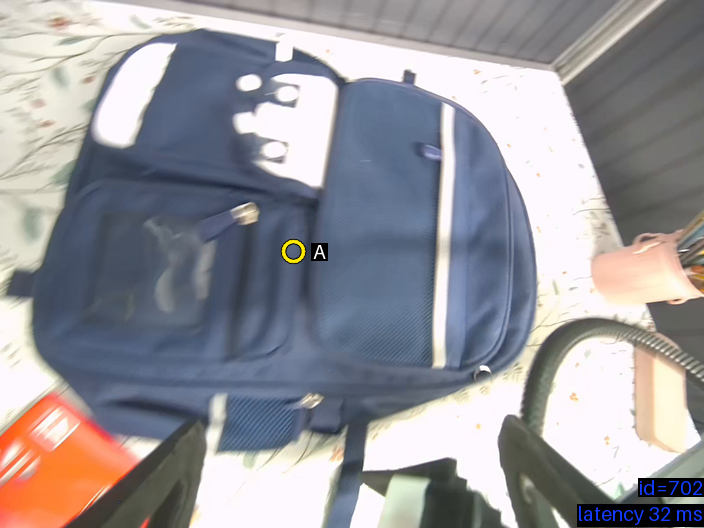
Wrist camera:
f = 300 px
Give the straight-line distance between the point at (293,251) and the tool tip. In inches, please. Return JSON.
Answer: {"value_in": 5.9}
